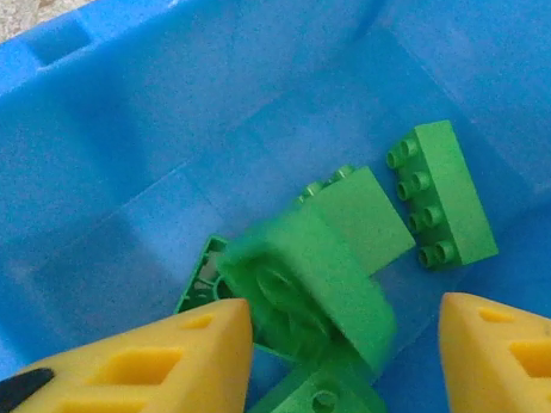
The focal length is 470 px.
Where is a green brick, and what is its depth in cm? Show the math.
Position in the image: (450, 226)
Edges: (416, 127), (461, 264)
Span in pixels = sqrt((461 - 416)**2 + (264 - 127)**2) = 144 px
True span ~ 6.2 cm
Distance from the camera = focal length * true span / span in pixels = 470 * 6.2 / 144 = 20.2 cm
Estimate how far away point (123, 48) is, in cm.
10.9
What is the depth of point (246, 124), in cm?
22.0
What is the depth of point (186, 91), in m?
0.150
